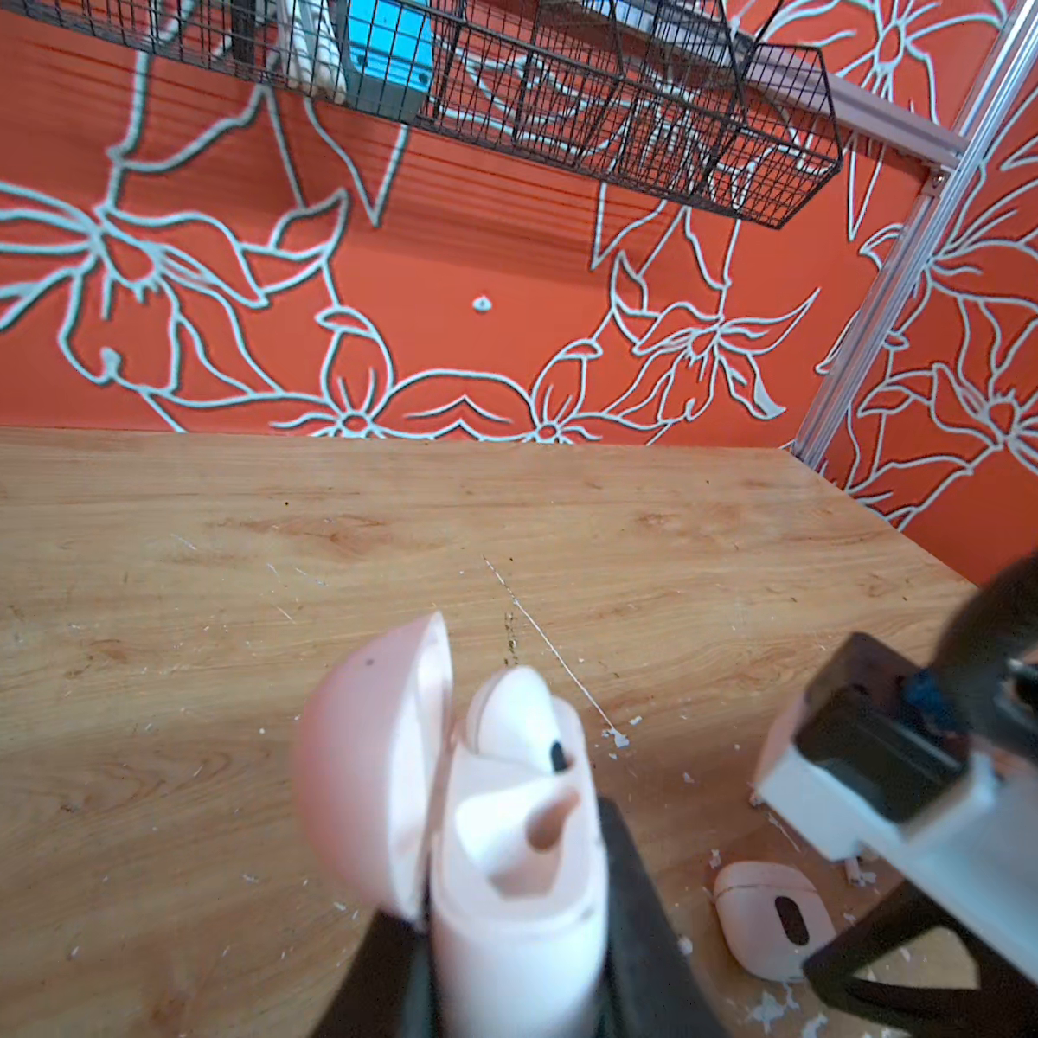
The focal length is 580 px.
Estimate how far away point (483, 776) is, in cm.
7.6
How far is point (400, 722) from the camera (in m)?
0.07
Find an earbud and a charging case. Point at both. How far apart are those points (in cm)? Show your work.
Earbud: at (512, 729), depth ≈ 8.1 cm
Charging case: at (460, 837), depth ≈ 7.0 cm
Offset across the image ≈ 1.0 cm
Depth offset = 8.1 - 7.0 = 1.1 cm
Total distance = √(offset across the image² + depth offset²) = √(1.0² + 1.1²) = 1.5 cm
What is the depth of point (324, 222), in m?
0.49
